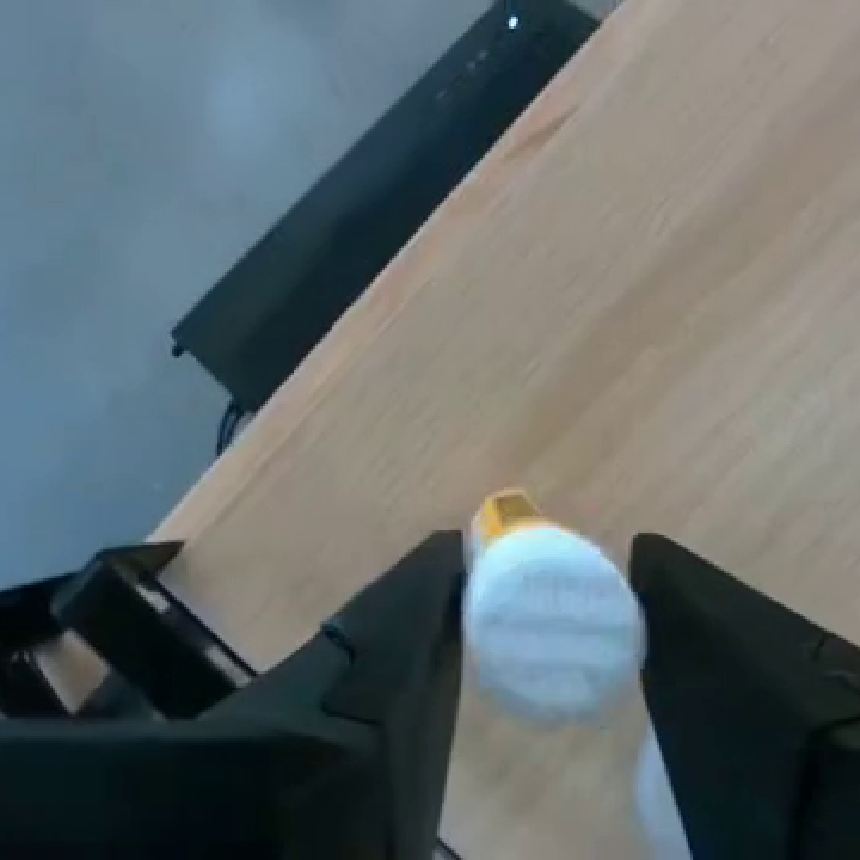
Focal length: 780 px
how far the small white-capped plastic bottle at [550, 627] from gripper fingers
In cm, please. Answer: about 2.3 cm
